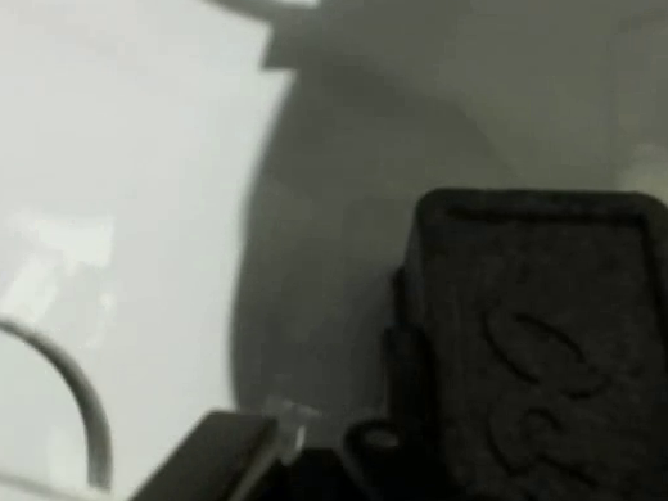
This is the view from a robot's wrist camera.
Depth to the spot at pixel <600, 414>, please. Tell me briefly. That's 14.6cm.
Report the depth value at the dark rectangular block at <547, 306>. Tell me briefly. The depth is 15.7cm.
Could you estimate how far the spot at pixel <580, 406> is from the camera? Tell me briefly. Depth: 14.6cm.
Please verify whether the lens is less than 30cm from the spot at pixel <588, 342>. Yes.
How far is the spot at pixel <481, 360> located from the spot at pixel <588, 342>? Tell me briefly. Straight line: 1.9cm.
